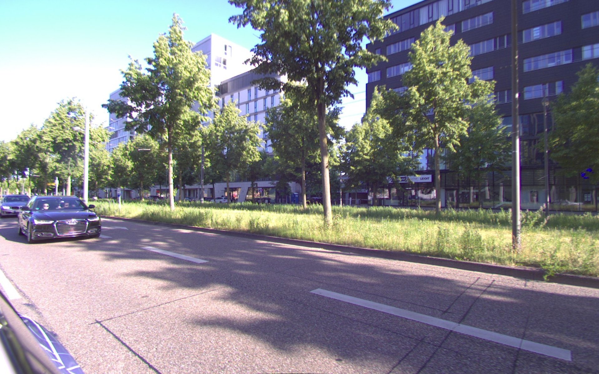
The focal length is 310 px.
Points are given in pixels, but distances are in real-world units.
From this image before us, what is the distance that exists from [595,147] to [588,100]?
369cm

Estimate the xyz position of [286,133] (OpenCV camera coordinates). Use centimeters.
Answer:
(-68, -406, 2485)

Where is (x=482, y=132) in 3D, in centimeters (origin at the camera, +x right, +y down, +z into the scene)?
(1697, -467, 2812)

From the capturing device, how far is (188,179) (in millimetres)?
57260

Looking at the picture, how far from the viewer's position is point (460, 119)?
55.8ft

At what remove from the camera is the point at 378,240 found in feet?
26.0

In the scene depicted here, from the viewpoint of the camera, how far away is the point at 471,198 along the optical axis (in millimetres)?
39347

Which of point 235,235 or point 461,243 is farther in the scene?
point 235,235

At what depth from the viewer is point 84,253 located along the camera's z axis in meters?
8.17

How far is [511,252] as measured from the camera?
21.8 feet

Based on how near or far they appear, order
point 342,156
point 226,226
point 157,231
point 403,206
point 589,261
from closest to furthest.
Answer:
1. point 589,261
2. point 226,226
3. point 157,231
4. point 342,156
5. point 403,206

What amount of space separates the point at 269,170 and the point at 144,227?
2583 cm

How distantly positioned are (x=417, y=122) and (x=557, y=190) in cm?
2549

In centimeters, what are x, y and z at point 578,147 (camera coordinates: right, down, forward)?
(2018, -269, 2216)

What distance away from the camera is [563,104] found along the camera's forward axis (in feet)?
75.6

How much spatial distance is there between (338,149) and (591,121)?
17499 mm

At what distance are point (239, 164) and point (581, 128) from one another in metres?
27.0

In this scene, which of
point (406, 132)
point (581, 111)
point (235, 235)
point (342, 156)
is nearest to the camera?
point (235, 235)

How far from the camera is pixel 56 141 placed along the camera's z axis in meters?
28.1

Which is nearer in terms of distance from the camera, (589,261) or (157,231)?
(589,261)

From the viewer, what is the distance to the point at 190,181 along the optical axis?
5833 cm

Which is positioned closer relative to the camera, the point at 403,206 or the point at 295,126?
the point at 295,126

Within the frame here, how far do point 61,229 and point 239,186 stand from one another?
196ft
